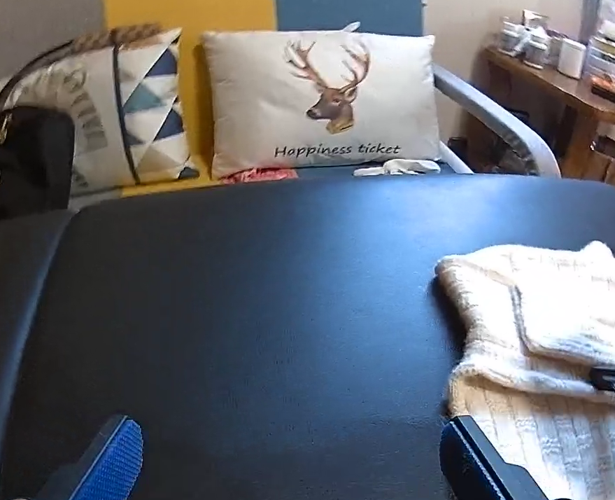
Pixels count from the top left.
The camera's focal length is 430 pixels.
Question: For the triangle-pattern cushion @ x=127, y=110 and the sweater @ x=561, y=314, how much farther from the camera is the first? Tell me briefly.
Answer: About 44.2 cm further away.

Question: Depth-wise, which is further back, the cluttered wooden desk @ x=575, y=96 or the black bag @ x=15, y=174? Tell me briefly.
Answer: The cluttered wooden desk.

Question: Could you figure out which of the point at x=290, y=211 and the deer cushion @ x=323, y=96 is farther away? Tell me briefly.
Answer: The deer cushion @ x=323, y=96.

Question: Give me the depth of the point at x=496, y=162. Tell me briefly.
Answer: The camera is 139.3 cm from the point at x=496, y=162.

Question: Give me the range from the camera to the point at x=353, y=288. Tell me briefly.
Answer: Roughly 38.0 cm.

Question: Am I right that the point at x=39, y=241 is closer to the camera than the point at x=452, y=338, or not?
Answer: no

